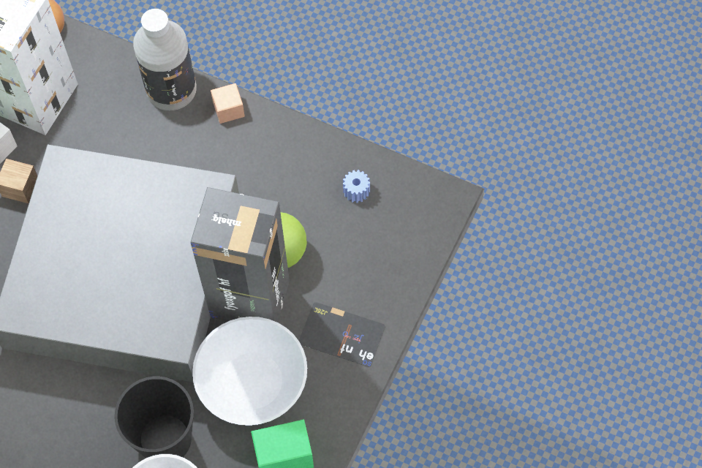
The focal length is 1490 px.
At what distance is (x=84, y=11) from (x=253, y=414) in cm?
136.7

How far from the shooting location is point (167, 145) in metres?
1.79

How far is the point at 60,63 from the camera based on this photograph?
5.754 feet

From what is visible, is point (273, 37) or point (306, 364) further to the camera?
point (273, 37)

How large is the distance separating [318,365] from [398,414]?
805mm

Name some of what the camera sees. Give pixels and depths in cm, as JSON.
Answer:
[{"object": "cup", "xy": [156, 417], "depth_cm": 163.9}, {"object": "cube", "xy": [227, 103], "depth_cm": 177.4}]

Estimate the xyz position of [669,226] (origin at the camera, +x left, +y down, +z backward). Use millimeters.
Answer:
(-552, -13, -2586)

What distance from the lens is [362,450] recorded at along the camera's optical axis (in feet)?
7.96

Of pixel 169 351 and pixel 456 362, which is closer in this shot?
pixel 169 351

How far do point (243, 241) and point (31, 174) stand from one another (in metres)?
0.36

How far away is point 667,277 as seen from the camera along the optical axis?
8.351ft

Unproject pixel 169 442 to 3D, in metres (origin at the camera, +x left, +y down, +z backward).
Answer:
(0.198, 0.227, -1.628)

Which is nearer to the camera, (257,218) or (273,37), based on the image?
(257,218)

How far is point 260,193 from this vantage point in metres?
1.76

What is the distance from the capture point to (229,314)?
1669 millimetres

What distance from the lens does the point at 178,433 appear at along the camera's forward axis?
163.1cm

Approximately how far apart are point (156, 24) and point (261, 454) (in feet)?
1.63

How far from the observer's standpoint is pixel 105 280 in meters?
1.65
